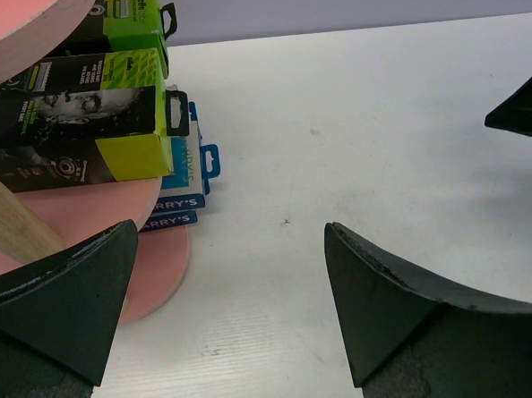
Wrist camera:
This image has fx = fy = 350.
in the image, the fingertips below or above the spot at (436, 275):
above
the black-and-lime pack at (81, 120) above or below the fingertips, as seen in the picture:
above
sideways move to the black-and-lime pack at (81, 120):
left 11.4 centimetres
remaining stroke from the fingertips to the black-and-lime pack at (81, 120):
11.5 centimetres
